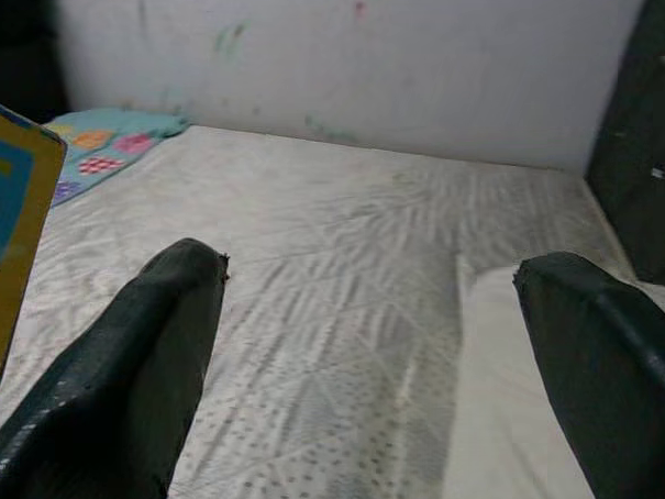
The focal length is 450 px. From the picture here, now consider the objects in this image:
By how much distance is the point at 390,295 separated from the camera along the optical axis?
76.5 centimetres

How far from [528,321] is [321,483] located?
1.479ft

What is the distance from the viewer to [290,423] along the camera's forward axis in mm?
541

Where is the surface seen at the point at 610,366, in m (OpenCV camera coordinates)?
(0.043, 0.018, 0.070)

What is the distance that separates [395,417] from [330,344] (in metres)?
0.146

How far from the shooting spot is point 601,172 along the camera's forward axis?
1083 mm

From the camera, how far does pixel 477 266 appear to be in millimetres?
845

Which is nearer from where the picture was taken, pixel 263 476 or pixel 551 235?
pixel 263 476

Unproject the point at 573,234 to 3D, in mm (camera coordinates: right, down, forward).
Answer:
(513, -32, 950)

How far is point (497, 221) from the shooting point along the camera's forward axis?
99.4 cm

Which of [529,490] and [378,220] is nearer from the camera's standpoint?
[529,490]

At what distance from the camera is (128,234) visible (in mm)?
910

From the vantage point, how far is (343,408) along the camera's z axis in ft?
1.855

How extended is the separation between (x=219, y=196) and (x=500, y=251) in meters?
0.644

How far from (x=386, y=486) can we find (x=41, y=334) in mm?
532

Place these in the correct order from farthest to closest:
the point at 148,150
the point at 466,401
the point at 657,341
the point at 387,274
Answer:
the point at 148,150 > the point at 387,274 > the point at 466,401 > the point at 657,341

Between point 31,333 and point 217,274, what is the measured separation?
2.350 feet

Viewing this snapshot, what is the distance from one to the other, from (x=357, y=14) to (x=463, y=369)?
1.069 metres

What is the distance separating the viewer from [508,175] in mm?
1213

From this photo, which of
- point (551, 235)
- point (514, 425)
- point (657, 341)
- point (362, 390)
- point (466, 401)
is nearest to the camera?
point (657, 341)

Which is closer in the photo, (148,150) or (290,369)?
(290,369)

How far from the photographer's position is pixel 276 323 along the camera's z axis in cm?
69.0

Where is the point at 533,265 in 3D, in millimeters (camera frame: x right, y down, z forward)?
(44, 3, 97)
